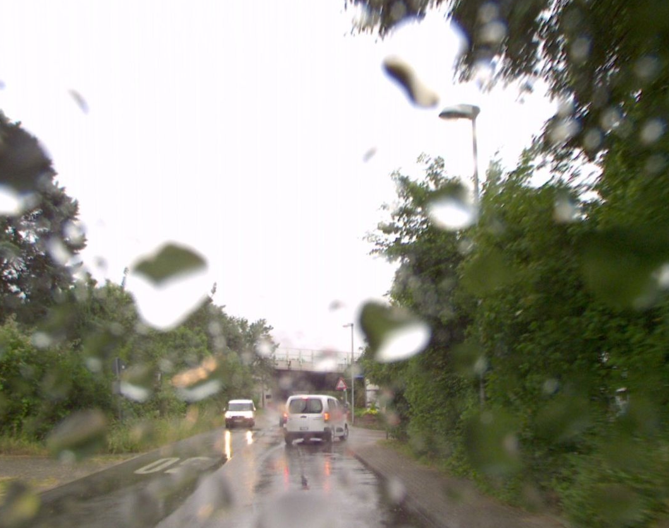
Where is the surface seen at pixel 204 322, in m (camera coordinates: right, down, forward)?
(-12.27, 5.49, 56.85)

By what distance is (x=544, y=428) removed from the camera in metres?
7.48

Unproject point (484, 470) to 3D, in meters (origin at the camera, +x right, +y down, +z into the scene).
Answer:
(2.36, 3.21, 9.44)

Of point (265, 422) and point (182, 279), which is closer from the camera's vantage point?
point (265, 422)

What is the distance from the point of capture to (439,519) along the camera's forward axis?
6.92 meters

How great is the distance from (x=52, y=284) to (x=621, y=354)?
2314cm

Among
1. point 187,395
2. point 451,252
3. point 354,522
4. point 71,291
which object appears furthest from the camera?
point 187,395

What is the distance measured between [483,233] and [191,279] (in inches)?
2103

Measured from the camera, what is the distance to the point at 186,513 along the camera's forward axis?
7884 mm

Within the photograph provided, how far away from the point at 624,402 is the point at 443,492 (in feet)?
11.6

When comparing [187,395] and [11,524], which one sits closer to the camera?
[11,524]

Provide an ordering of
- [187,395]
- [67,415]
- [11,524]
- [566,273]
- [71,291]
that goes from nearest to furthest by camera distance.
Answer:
[566,273] → [11,524] → [67,415] → [71,291] → [187,395]

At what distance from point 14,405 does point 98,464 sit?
12.1ft

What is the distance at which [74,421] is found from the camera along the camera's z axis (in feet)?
59.0

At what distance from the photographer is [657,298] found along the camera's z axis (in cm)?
566

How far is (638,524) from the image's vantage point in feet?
16.8

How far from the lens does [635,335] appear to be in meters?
6.28

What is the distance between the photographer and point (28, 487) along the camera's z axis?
1071cm

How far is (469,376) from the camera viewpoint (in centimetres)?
1048

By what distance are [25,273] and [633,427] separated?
24828mm

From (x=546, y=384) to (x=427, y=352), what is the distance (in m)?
5.07

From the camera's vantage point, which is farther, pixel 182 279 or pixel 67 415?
pixel 182 279

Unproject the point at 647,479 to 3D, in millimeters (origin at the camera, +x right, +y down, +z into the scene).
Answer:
(2570, 1753, 4997)
